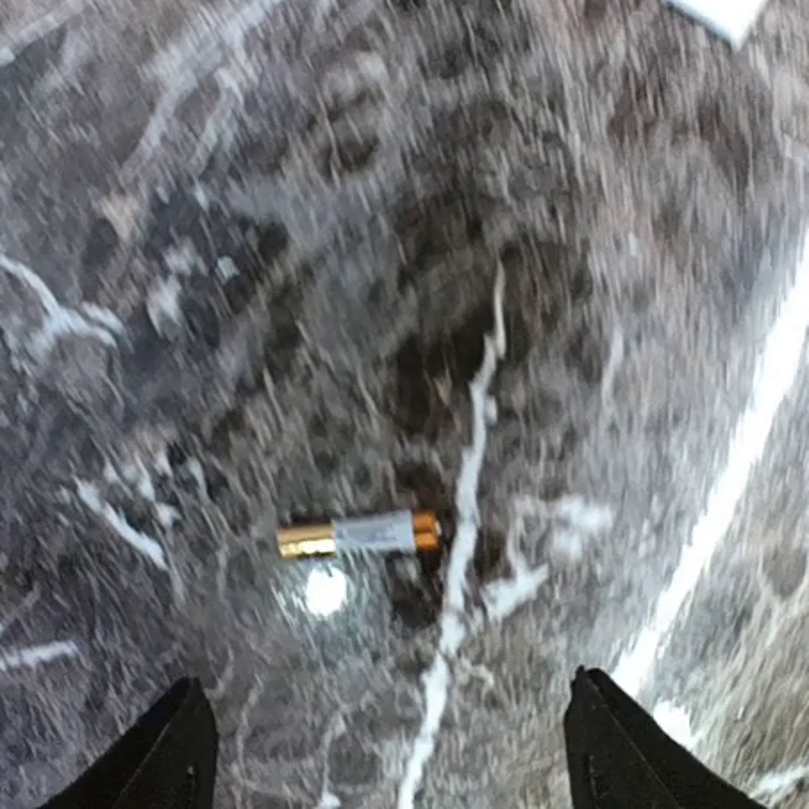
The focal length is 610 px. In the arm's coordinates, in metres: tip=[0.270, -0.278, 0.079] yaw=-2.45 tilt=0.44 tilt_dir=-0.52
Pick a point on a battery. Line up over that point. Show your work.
Battery: pixel (399, 531)
Where the gripper would land: (433, 575)
Gap right in the image ≈ -0.009 m
Gap up in the image ≈ 0.013 m
Image right, in the arm's axes = (cos(yaw), sin(yaw)) = (cos(-2.45), sin(-2.45)) = (-0.770, -0.638)
Image up, in the arm's axes = (-sin(yaw), cos(yaw)) = (0.638, -0.770)
Move = gap right × image right + gap up × image up = -0.009 × (-0.770, -0.638) + 0.013 × (0.638, -0.770) = (0.015, -0.004) m
Goal = tip + move = (0.270, -0.278) + (0.015, -0.004) = (0.285, -0.282) m
Distance to move = √(0.015² + (-0.004)²) = 0.016 m
Lined up already (within 0.02 m)? 0.016 < 0.02, so yes
